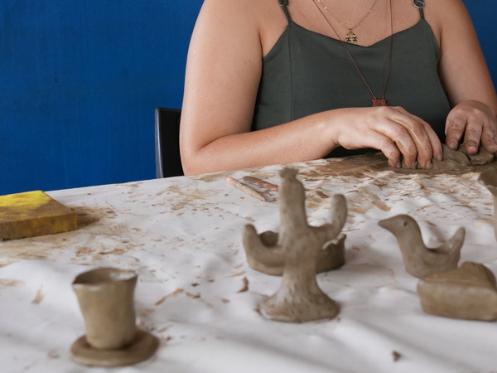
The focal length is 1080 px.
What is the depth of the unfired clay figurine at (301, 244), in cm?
81.8
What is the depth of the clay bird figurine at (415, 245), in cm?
90.5
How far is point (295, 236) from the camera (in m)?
0.789
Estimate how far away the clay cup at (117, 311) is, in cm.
75.2
